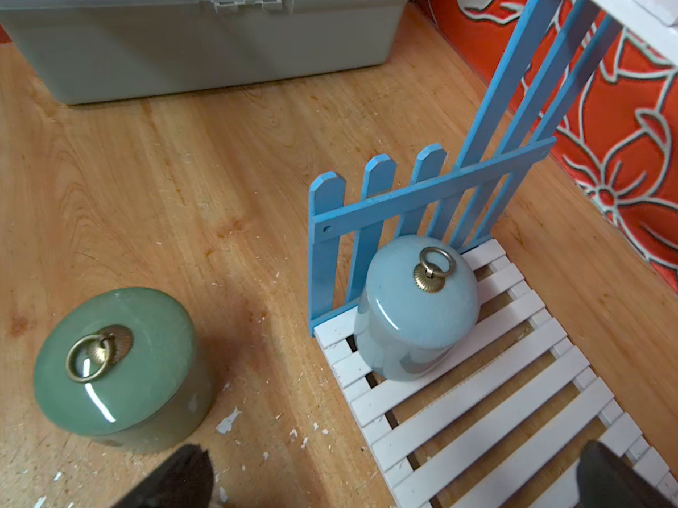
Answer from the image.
the small grey-blue tea canister depth along approach from the fingertips (cm):
14
the small grey-blue tea canister lateral side vs the fingertips:
right
